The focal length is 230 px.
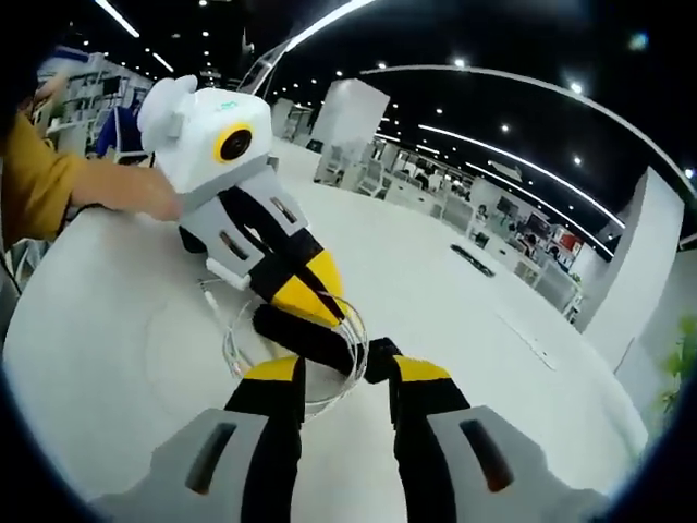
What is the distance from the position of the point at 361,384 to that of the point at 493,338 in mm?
222

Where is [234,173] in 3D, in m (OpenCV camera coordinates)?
(-0.074, -0.057, 0.133)

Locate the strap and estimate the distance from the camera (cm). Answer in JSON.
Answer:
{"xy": [310, 340], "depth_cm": 13.7}

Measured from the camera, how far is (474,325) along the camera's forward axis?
0.874 feet

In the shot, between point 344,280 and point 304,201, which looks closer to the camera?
point 344,280

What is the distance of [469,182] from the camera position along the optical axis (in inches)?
186.19

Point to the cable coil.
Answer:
[232,345]

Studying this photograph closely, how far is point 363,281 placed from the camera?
10.31 inches

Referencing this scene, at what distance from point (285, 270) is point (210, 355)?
7.7 cm

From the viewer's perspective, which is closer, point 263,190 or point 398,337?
point 263,190

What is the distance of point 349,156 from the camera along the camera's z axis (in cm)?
385.9

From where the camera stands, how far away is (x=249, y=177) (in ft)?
0.52

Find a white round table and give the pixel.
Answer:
(99, 326)

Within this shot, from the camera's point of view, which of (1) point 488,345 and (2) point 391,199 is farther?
(2) point 391,199

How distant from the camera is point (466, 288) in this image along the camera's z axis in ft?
1.24

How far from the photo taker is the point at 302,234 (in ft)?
0.57

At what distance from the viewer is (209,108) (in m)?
0.09

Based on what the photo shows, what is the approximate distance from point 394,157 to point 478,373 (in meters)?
5.22

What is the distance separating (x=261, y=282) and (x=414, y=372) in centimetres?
10.8

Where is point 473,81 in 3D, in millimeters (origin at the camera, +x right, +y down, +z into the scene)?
(1904, -2691, 2285)
